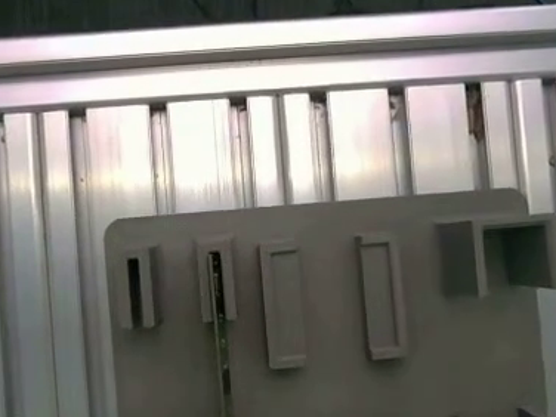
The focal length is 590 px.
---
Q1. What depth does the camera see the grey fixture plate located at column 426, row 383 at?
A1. 28.4 cm

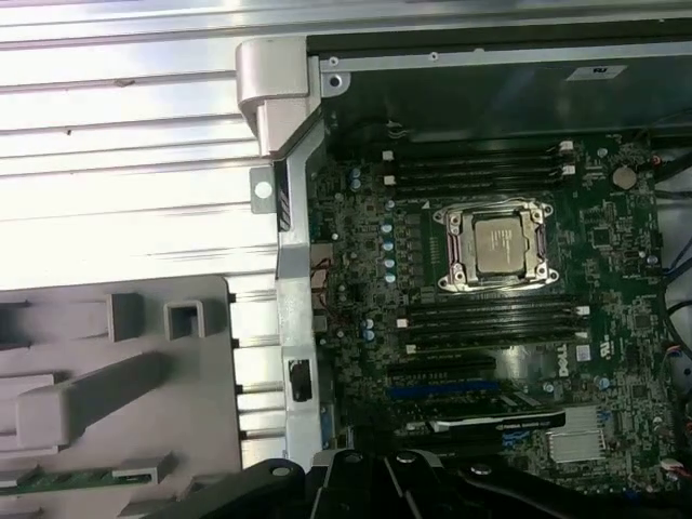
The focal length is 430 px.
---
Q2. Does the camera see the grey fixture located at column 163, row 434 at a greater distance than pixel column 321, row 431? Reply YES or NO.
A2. YES

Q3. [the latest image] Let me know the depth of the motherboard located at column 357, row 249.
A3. 35.8 cm

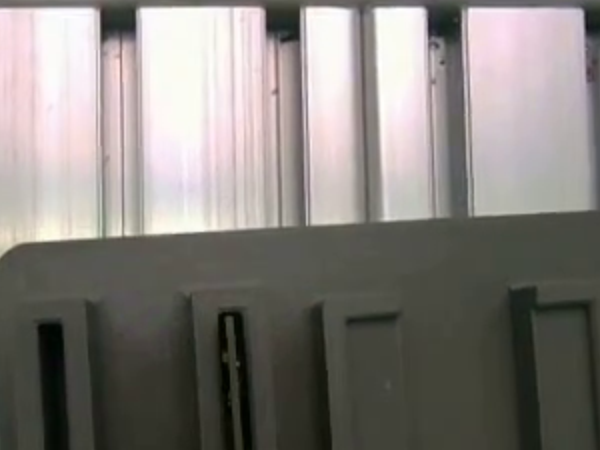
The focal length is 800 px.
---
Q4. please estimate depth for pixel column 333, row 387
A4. 17.1 cm

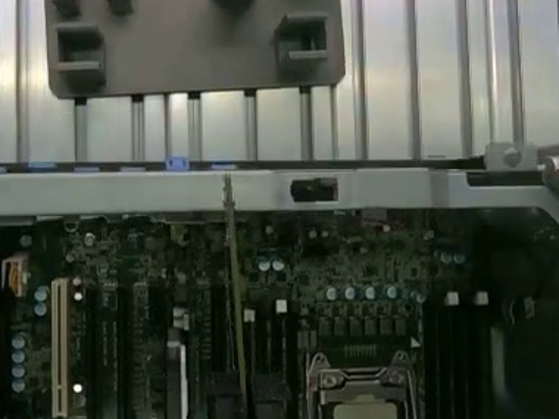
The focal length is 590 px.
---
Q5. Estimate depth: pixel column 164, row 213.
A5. 25.9 cm

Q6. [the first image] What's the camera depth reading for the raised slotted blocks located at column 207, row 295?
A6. 26.3 cm

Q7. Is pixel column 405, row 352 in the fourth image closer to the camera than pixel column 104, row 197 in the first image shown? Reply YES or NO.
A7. NO

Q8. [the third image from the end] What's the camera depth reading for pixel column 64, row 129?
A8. 37.5 cm

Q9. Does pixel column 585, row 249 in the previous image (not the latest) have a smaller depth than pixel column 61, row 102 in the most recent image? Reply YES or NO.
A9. YES

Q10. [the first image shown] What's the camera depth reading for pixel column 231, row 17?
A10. 114.2 cm

